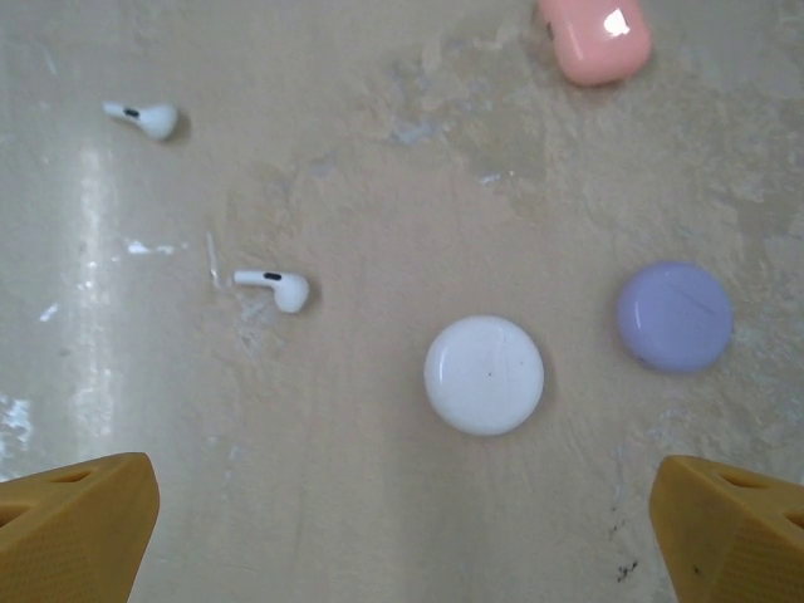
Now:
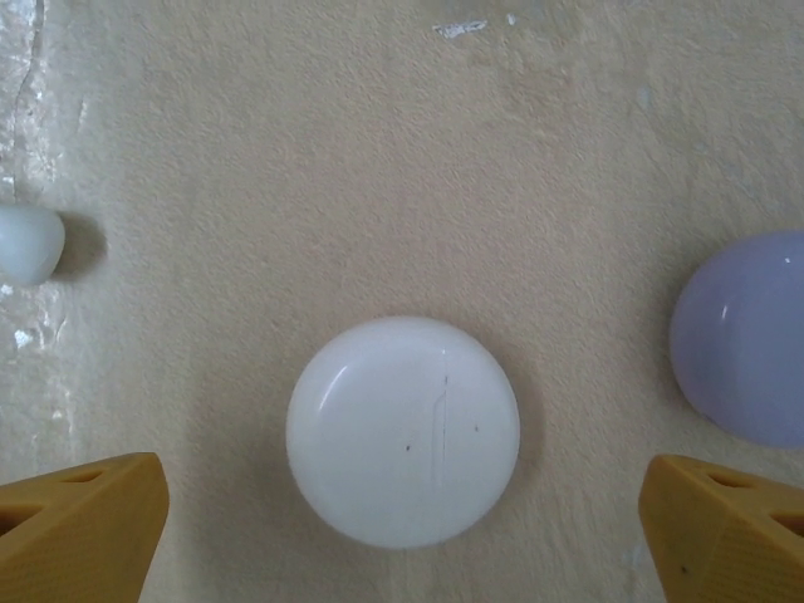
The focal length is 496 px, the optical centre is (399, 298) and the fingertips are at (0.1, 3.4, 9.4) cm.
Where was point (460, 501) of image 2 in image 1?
[517, 401]
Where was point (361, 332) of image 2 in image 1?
[456, 324]
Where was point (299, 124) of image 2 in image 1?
[414, 229]
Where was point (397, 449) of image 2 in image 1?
[484, 375]
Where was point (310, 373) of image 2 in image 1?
[434, 348]
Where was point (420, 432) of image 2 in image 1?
[495, 366]
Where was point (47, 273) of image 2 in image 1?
[300, 306]
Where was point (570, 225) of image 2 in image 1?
[555, 268]
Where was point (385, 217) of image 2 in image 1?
[459, 271]
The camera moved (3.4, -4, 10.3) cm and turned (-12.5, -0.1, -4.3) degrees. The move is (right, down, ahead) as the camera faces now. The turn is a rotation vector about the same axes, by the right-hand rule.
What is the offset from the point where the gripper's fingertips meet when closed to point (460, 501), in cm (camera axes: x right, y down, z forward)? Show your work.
Match in image 1: (517, 401)
Lens distortion: small
Corrected for the turn = (517, 401) rotated by (12.5, 0.1, 4.3) degrees = (511, 300)
Shift in y = 300 - 501 = -201 px
Pixels from centre = 300 - 298 = 2 px
Depth = (focal length * move down - pixels from centre * move ahead) / shift = (496 * (-4) - 2 * 10.3) / (-201) = (-1984 - 20.6) / (-201) = -2004.6 / (-201) = 10.0 cm
Right of the camera = (x - centre x) * depth / focal length = (460 - 399) * 10.0 / 496 = 1.2 cm
Down from the camera = (y - centre y) * depth / focal length = (501 - 298) * 10.0 / 496 = 4.1 cm
From the fingertips = (right, down, depth) - fingertips = (1.2, 4.1, 10.0) - (0.1, 3.4, 9.4) = (1.1, 0.7, 0.6) cm
Between the fingers? yes
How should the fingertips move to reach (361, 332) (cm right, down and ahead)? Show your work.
Match in image 1: (456, 324)
Lens distortion: small
Corrected for the turn = (456, 324) rotated by (12.5, 0.1, 4.3) degrees = (460, 219)
Shift in y = 219 - 332 = -113 px
Pixels from centre = 219 - 298 = -79 px
Depth = (focal length * move down - pixels from centre * move ahead) / shift = (496 * (-4) - (-79) * 10.3) / (-113) = (-1984 - (-813.7)) / (-113) = -1170.3 / (-113) = 10.4 cm
Right of the camera = (x - centre x) * depth / focal length = (361 - 399) * 10.4 / 496 = -0.8 cm
Down from the camera = (y - centre y) * depth / focal length = (332 - 298) * 10.4 / 496 = 0.7 cm
From the fingertips = (right, down, depth) - fingertips = (-0.8, 0.7, 10.4) - (0.1, 3.4, 9.4) = (-0.9, -2.7, 1.0) cm
Between the fingers? no
